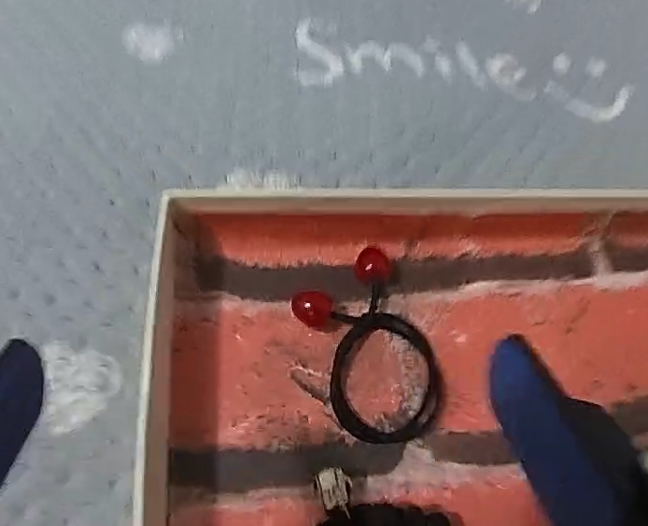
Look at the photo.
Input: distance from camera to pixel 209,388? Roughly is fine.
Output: ~9in
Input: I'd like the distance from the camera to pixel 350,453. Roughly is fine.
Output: ~8in
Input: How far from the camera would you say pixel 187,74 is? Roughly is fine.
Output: ~12in
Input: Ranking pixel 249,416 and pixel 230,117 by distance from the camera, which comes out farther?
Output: Pixel 230,117
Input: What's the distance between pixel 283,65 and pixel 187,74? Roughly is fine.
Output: ~2in
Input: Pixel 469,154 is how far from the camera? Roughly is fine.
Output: ~12in
